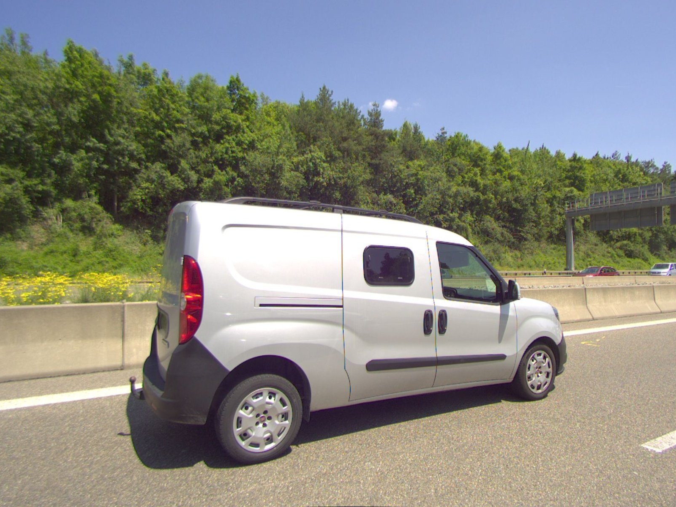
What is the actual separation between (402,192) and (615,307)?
3854cm

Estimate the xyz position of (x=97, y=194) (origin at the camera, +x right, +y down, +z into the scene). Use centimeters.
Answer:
(-2020, -471, 3587)

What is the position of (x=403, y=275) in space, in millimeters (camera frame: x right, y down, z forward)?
(577, 183, 3640)

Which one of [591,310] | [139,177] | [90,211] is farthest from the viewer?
[139,177]

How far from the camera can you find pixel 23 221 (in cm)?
2948

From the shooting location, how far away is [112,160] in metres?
32.3

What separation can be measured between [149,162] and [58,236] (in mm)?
8351

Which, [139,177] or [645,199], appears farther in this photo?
[645,199]

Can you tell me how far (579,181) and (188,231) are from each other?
70.6 meters

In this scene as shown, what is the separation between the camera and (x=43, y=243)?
94.3ft

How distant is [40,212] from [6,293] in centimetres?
3116

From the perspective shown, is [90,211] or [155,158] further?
[155,158]

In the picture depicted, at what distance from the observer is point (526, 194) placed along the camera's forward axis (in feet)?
170

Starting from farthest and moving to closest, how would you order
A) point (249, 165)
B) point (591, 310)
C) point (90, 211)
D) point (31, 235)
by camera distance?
point (249, 165) → point (90, 211) → point (31, 235) → point (591, 310)

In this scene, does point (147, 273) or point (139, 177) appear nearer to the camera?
point (147, 273)

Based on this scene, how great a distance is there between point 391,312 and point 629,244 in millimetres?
72244

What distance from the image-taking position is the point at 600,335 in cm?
807

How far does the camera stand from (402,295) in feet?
11.8

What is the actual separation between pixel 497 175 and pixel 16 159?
153 feet

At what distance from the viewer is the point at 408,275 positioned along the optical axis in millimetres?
3689

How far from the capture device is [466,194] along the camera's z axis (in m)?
48.2

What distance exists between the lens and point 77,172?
31.7 m

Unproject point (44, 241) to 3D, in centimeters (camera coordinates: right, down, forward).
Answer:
(-1991, -81, 2903)
